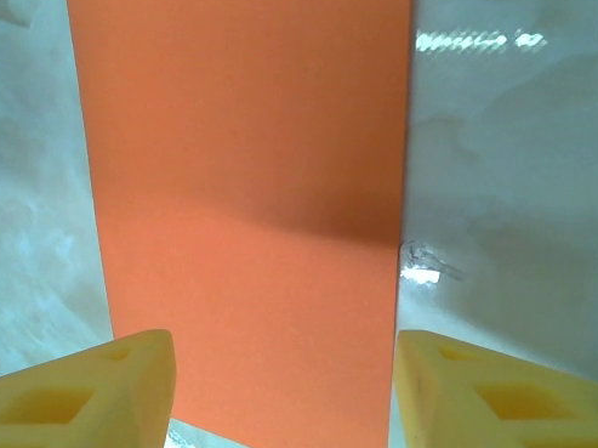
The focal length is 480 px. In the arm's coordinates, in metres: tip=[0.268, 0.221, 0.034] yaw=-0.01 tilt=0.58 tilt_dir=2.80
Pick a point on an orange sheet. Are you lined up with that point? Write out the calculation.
Orange sheet: at (238, 1)
Where the gripper would land: (341, 294)
Gap right in the picture ≈ -0.026 m
Gap up in the picture ≈ 0.067 m
Picture right, in the arm's axes = (cos(yaw), sin(yaw)) = (cos(-0.01), sin(-0.01)) = (1.000, -0.010)
Picture up, in the arm's axes = (-sin(yaw), cos(yaw)) = (0.010, 1.000)
Move = gap right × picture right + gap up × picture up = -0.026 × (1.000, -0.010) + 0.067 × (0.010, 1.000) = (-0.025, 0.067) m
Goal = tip + move = (0.268, 0.221) + (-0.025, 0.067) = (0.243, 0.288) m
Length of the move = √((-0.025)² + 0.067²) = 0.072 m
Lined up (within 0.02 m)? 0.072 ≥ 0.02, so no
